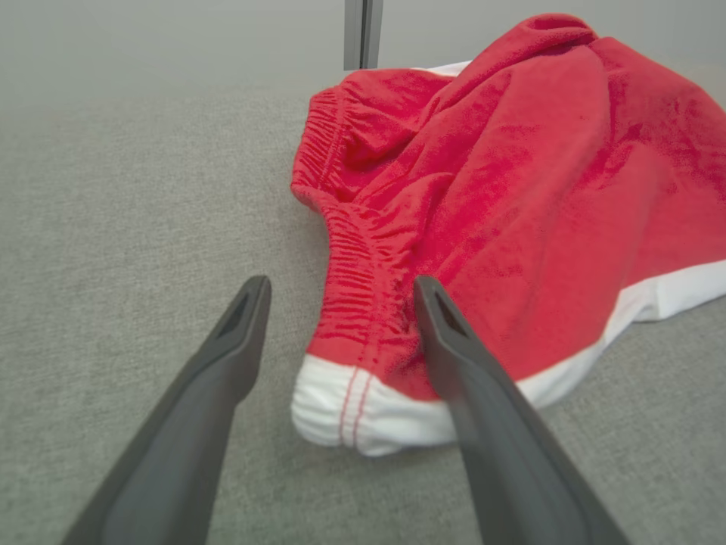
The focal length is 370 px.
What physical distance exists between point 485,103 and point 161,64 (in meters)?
0.58

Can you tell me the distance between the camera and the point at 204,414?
0.07 m

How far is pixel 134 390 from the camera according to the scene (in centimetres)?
12.3

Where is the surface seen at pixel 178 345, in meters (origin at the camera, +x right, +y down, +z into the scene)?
(-0.067, 0.027, 0.134)

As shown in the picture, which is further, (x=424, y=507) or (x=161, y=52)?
(x=161, y=52)

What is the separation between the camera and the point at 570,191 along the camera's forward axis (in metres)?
0.17

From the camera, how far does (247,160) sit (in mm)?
212

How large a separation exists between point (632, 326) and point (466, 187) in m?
0.09

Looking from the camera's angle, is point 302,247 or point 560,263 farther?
point 302,247

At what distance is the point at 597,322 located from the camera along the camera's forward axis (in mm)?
134

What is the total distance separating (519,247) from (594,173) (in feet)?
0.28

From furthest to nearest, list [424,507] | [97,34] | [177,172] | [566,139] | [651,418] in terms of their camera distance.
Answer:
[97,34] > [177,172] > [566,139] > [651,418] > [424,507]

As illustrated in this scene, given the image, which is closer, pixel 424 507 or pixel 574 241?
pixel 424 507

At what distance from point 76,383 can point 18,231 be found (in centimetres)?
10.0

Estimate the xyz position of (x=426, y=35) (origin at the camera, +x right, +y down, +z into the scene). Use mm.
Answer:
(111, -415, 636)

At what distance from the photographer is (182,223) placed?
0.17m

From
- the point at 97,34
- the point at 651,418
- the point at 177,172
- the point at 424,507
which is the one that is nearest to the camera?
the point at 424,507

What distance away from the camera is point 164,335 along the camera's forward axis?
0.445 ft

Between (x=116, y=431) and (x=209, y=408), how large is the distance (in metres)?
0.07

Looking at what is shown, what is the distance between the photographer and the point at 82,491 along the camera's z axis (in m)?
0.10

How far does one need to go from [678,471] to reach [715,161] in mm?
167

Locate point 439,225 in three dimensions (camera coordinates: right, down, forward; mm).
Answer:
(30, -19, 148)

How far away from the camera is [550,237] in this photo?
15.0 centimetres
